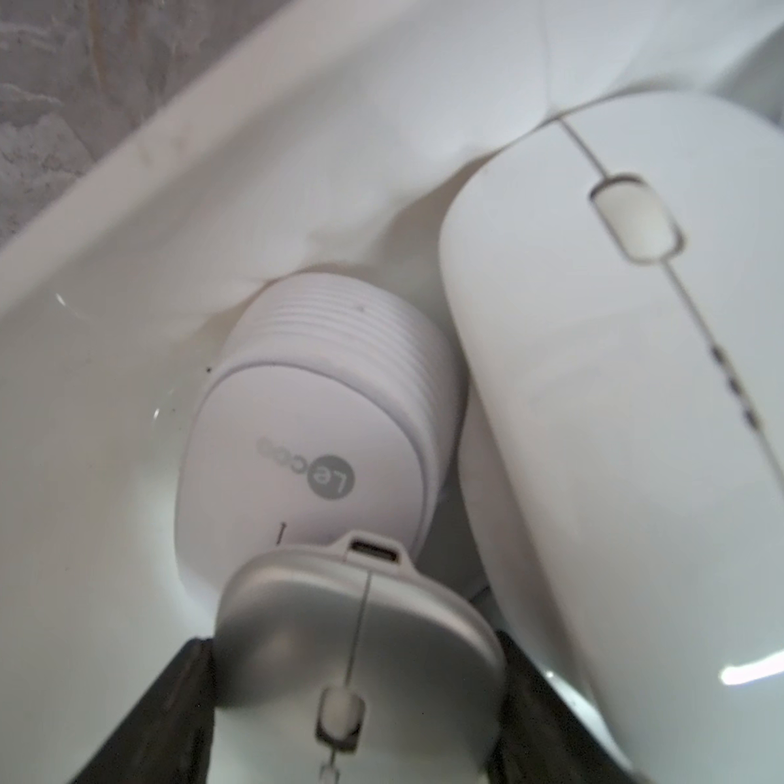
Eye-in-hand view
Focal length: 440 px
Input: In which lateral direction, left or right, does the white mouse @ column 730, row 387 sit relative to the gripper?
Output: right
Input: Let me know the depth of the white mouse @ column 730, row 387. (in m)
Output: 0.059
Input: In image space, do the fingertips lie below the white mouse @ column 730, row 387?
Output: yes
